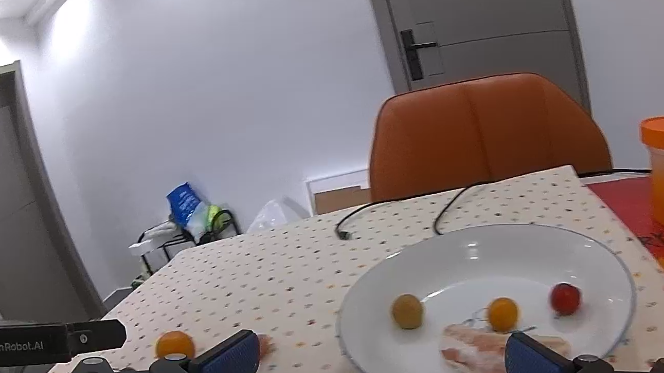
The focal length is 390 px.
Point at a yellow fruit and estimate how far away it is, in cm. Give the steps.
Location: (408, 310)
Edges: (407, 294), (407, 329)
Apparent span = 329 - 294 = 35 px
True span: about 2.6 cm
Distance = focal length * true span / apparent span = 390 * 2.6 / 35 = 29.0 cm
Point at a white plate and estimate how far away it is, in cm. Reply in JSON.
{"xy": [456, 272], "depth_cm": 33.0}
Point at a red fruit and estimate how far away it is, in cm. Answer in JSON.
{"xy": [564, 298], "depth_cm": 24.7}
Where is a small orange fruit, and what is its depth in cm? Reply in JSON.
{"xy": [170, 342], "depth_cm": 30.5}
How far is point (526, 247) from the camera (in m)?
0.315
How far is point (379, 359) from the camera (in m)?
0.246
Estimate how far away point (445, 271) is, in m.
0.331
